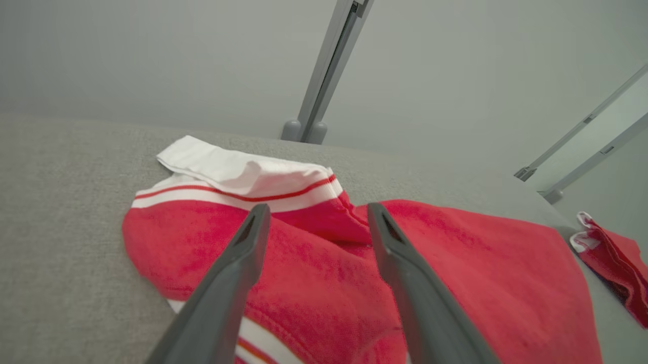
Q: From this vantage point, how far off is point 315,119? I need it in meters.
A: 0.585 meters
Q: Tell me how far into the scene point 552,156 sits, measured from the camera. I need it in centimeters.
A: 98.0 centimeters
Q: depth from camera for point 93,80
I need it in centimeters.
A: 37.6 centimeters
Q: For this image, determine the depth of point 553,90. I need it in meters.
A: 0.737 meters
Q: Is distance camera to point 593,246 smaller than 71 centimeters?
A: yes
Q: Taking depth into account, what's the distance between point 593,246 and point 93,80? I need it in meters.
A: 0.788 meters
